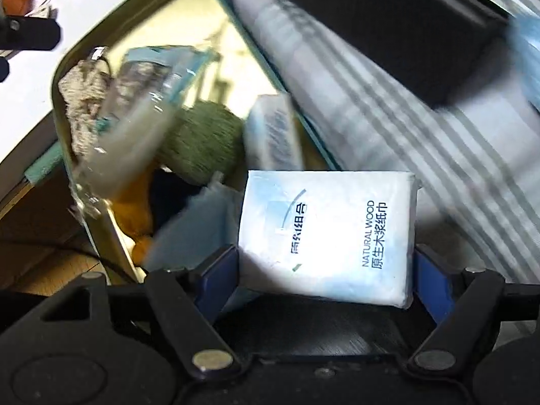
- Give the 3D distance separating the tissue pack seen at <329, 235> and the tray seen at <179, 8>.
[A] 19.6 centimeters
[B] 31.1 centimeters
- [B] 31.1 centimeters
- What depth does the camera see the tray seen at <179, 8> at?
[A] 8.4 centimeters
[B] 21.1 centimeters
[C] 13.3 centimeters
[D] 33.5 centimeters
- [D] 33.5 centimeters
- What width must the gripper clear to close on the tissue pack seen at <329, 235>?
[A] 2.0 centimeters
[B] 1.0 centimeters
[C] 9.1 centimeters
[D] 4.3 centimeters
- [D] 4.3 centimeters
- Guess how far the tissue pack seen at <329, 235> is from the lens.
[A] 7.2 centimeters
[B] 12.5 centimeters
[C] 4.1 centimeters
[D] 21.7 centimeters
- [B] 12.5 centimeters
